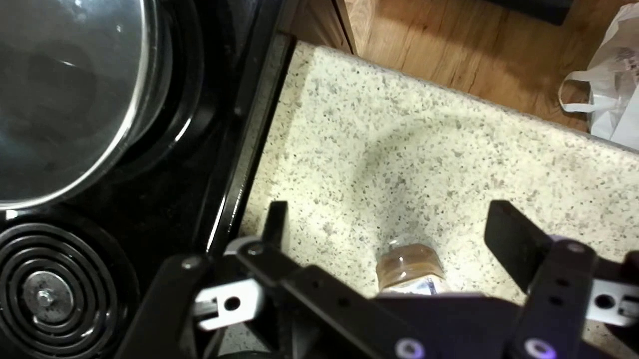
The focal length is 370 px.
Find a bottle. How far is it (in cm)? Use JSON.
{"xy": [409, 270], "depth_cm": 30.5}
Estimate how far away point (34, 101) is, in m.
0.309
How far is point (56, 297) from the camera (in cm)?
35.6
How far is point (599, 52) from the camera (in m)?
0.929
